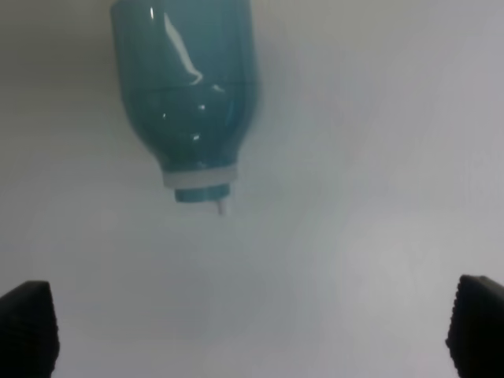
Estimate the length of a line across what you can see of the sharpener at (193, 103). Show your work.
Physical size ~ 5.6 cm
Opposite edges: (126, 110), (256, 97)
Size in pixels = sqrt((256 - 126)**2 + (110 - 97)**2) = 131 px
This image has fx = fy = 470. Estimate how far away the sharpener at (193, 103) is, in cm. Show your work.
Depth = focal length * physical size / size in pixels = 470 * 5.6 / 131 = 20.1 cm
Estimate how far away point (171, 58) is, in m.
0.186
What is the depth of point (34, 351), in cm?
10.0
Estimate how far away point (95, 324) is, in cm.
28.6
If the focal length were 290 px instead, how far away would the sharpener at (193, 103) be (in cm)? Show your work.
Depth = focal length * physical size / size in pixels = 290 * 5.6 / 131 = 12.4 cm
